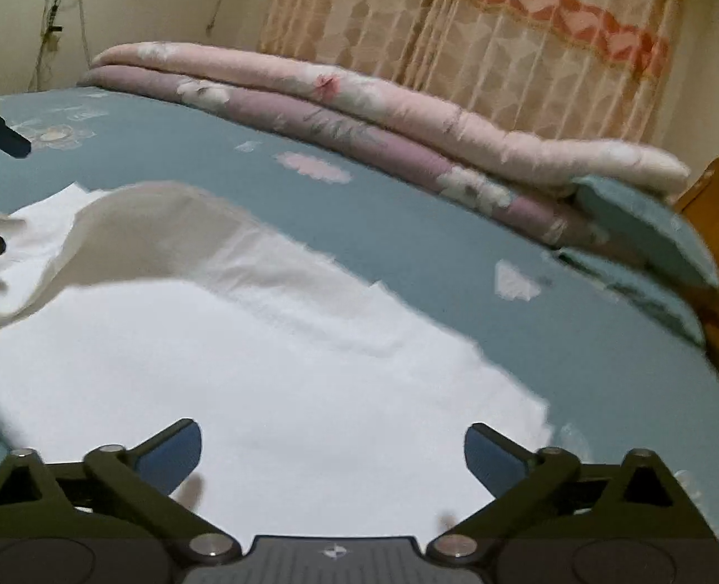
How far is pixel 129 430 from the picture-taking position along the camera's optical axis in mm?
164

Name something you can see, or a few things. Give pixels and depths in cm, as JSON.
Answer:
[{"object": "rolled floral quilt", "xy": [405, 131], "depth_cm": 89.2}, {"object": "white garment", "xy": [216, 370], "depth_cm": 21.7}, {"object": "blue sheet", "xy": [405, 237], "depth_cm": 53.8}]

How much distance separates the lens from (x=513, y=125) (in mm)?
2019

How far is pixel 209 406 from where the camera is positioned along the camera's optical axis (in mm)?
194

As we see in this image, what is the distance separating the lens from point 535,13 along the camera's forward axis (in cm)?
174.2

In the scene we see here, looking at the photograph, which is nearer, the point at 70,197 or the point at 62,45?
the point at 70,197

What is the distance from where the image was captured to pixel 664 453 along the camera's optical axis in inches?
11.89

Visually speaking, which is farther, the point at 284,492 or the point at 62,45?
the point at 62,45

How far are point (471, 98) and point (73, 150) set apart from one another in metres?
2.058

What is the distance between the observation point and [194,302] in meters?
0.266

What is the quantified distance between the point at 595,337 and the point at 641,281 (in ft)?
1.347

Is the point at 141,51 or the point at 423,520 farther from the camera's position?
the point at 141,51

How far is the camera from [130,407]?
0.176 m

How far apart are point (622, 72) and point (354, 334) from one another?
7.789ft

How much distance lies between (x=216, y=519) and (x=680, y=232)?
3.148 ft

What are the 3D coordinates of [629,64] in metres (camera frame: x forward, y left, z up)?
(1.653, -1.488, 1.277)

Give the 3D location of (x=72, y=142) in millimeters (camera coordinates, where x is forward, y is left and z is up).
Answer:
(508, 444, 250)

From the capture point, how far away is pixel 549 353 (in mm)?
389
